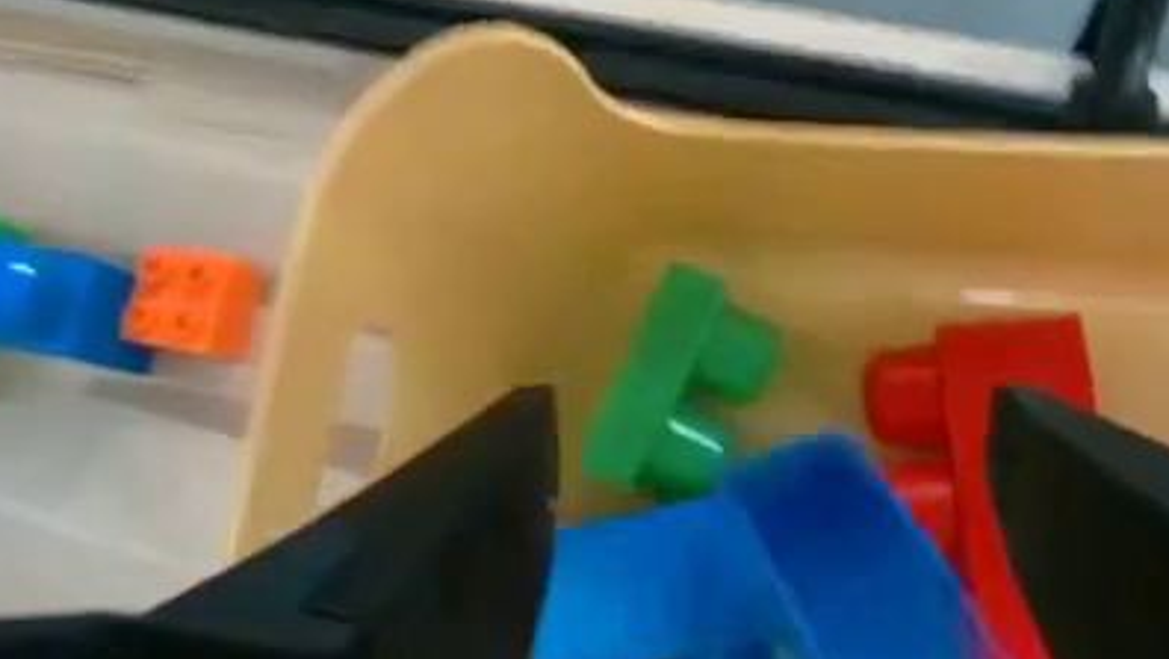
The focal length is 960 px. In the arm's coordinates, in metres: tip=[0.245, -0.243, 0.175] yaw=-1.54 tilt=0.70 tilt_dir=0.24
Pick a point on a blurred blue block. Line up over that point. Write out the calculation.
Blurred blue block: at (839, 598)
Spot straight below the gripper: (829, 501)
Offset right in the image ≈ 0.001 m
Offset up in the image ≈ -0.021 m
Image right, in the arm's axes = (cos(yaw), sin(yaw)) = (cos(-1.54), sin(-1.54)) = (0.031, -1.000)
Image up, in the arm's axes = (-sin(yaw), cos(yaw)) = (1.000, 0.031)
Move = offset right · image right + offset up · image up = 0.001 · (0.031, -1.000) + (-0.021) · (1.000, 0.031) = (-0.021, -0.002) m
New position = tip + move = (0.245, -0.243) + (-0.021, -0.002) = (0.224, -0.245) m
Distance to move = √((-0.021)² + (-0.002)²) = 0.021 m
Lined up before the move (within 0.02 m)? 0.021 ≥ 0.02, so no
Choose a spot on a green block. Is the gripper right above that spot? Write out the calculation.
Green block: at (683, 382)
Spot straight below the gripper: (829, 501)
Offset right in the image ≈ -0.042 m
Offset up in the image ≈ 0.037 m
Image right, in the arm's axes = (cos(yaw), sin(yaw)) = (cos(-1.54), sin(-1.54)) = (0.031, -1.000)
Image up, in the arm's axes = (-sin(yaw), cos(yaw)) = (1.000, 0.031)
Move = offset right · image right + offset up · image up = -0.042 · (0.031, -1.000) + 0.037 · (1.000, 0.031) = (0.036, 0.043) m
New position = tip + move = (0.245, -0.243) + (0.036, 0.043) = (0.281, -0.200) m
Distance to move = √(0.036² + 0.043²) = 0.056 m
Lined up (within 0.02 m)? 0.056 ≥ 0.02, so no
